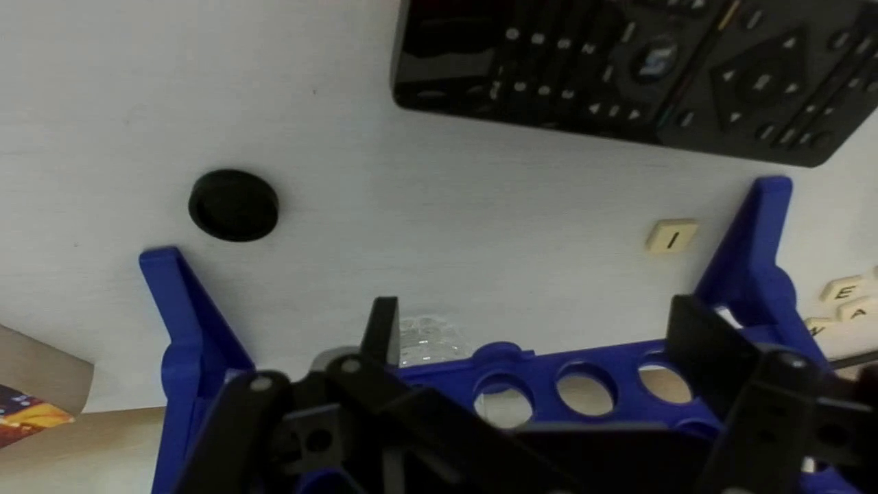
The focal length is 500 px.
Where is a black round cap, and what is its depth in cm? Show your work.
Location: (233, 206)
Opposite edges: (188, 205), (278, 205)
Size in the image = 278 - 188 = 90 px
Physical size ≈ 3.2 cm
Depth = focal length · physical size / size in the image = 500 · 3.2 / 90 = 17.8 cm
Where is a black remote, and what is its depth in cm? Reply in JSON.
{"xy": [617, 76], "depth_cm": 15.0}
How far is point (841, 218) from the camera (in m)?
0.253
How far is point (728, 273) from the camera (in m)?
0.249
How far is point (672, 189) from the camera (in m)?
0.223
